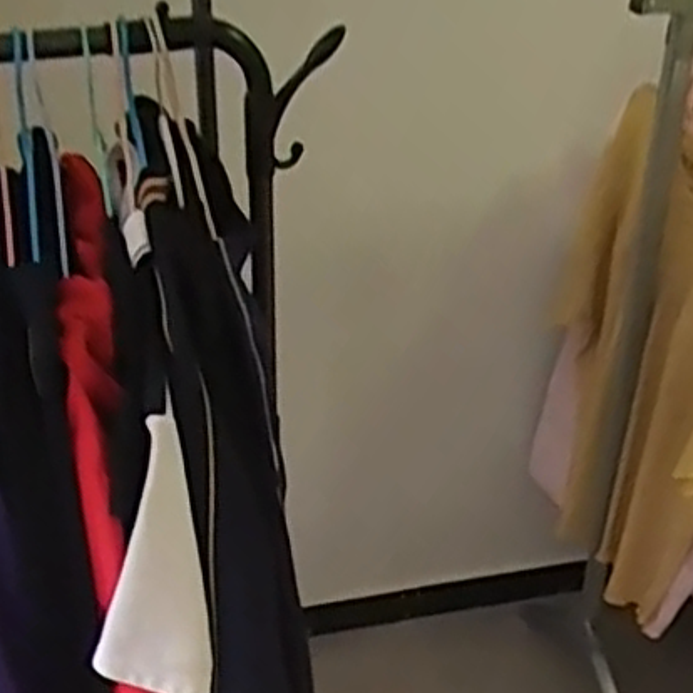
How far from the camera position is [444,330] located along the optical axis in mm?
1902

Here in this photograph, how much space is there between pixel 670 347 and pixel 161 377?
85.5 centimetres

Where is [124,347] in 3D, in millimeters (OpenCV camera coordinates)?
(-168, 1, 771)

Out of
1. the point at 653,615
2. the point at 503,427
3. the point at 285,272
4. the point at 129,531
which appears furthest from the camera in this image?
the point at 503,427

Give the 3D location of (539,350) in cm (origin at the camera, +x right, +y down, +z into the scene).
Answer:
(36.1, 1.3, 196.4)

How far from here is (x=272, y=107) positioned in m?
0.90

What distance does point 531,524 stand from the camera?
2.04 meters

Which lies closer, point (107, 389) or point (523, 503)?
point (107, 389)

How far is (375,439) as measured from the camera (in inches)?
76.24

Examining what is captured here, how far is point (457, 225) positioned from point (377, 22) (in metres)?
0.46

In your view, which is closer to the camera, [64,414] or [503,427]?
[64,414]

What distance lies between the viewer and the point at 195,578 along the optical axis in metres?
0.78

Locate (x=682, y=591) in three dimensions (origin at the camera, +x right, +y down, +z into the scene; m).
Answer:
(0.486, 0.356, 1.473)

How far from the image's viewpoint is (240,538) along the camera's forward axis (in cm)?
80.8

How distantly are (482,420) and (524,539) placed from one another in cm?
26.8

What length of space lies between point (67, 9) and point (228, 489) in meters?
0.61

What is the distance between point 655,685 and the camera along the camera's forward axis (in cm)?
166.6

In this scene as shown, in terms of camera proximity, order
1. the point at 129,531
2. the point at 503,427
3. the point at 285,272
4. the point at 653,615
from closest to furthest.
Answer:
the point at 129,531 < the point at 653,615 < the point at 285,272 < the point at 503,427

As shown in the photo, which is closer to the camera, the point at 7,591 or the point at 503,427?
the point at 7,591

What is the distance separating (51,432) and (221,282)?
171 mm

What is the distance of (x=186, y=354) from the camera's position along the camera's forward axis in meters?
0.76

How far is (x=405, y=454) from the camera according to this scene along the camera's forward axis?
6.449 ft

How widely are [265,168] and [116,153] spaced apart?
0.13 meters
